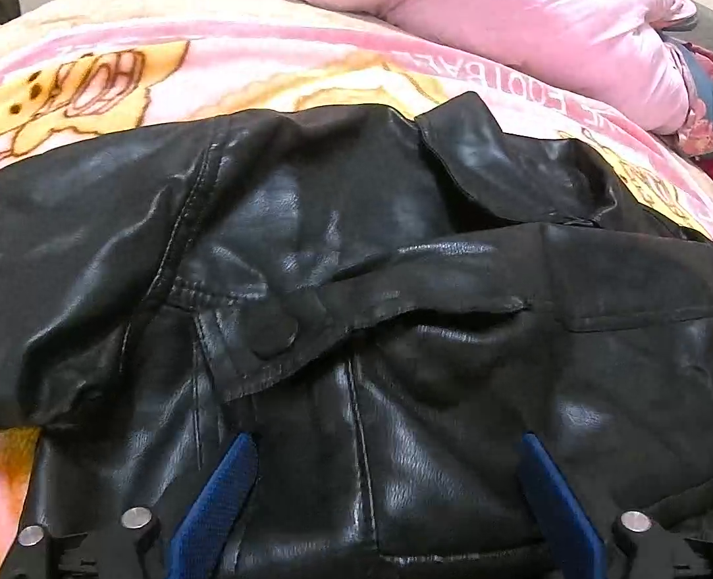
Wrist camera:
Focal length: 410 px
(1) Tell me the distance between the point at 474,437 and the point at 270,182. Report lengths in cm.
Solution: 14 centimetres
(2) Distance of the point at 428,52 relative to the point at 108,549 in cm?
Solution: 54 centimetres
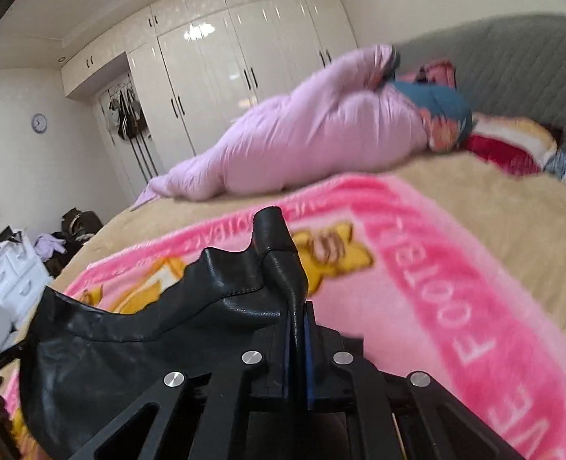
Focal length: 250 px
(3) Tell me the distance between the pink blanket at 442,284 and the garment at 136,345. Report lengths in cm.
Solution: 34 centimetres
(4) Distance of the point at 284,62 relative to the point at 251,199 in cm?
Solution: 208 centimetres
